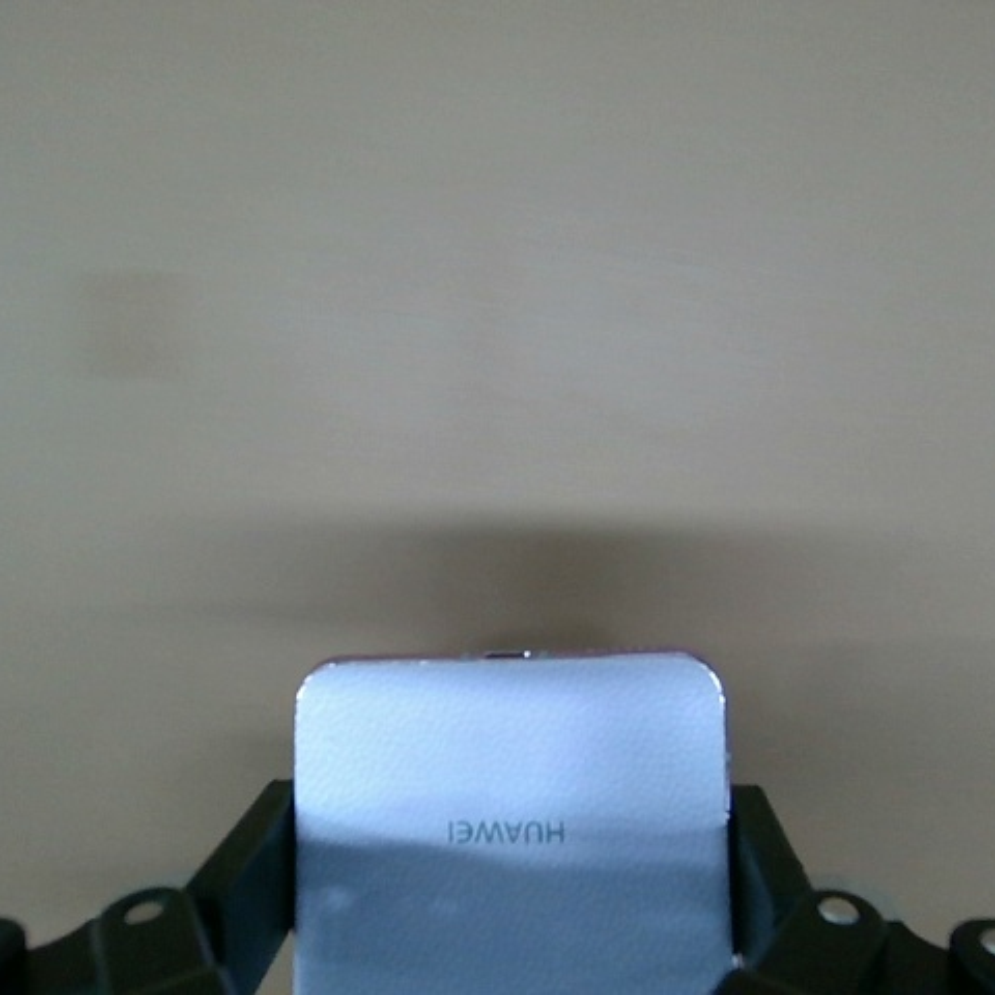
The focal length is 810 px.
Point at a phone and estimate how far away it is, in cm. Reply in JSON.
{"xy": [515, 813], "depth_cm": 13.2}
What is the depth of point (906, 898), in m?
0.236
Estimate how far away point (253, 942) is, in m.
0.126
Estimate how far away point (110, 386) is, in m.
0.221
